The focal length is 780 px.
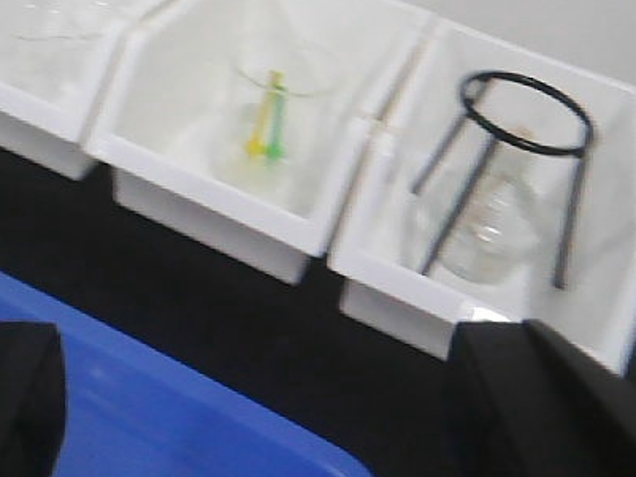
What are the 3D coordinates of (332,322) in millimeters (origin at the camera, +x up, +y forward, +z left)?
(-52, 498, -8)

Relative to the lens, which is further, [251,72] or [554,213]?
[251,72]

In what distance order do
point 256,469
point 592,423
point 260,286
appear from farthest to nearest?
1. point 260,286
2. point 256,469
3. point 592,423

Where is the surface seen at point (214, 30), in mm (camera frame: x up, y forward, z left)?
(149, 551, 74)

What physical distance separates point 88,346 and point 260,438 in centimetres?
9.7

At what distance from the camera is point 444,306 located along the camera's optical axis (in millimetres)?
439

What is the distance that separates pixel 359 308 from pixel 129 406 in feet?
0.489

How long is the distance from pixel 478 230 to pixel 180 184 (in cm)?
18.8

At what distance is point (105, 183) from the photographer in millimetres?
539

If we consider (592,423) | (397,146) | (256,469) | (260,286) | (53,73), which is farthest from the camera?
(53,73)

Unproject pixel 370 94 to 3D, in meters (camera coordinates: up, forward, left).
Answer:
(0.091, 0.492, -0.033)

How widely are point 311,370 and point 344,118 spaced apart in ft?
0.777

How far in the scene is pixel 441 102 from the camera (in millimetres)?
563

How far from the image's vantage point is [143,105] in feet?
1.594

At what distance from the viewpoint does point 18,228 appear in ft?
1.609

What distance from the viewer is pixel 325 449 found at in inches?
15.15

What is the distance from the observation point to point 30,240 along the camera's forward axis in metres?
0.486

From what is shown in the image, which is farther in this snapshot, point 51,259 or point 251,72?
point 251,72

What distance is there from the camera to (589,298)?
48.8 cm

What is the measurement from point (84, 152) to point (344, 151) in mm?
178

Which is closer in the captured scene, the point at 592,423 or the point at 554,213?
the point at 592,423

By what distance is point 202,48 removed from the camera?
53.9 cm
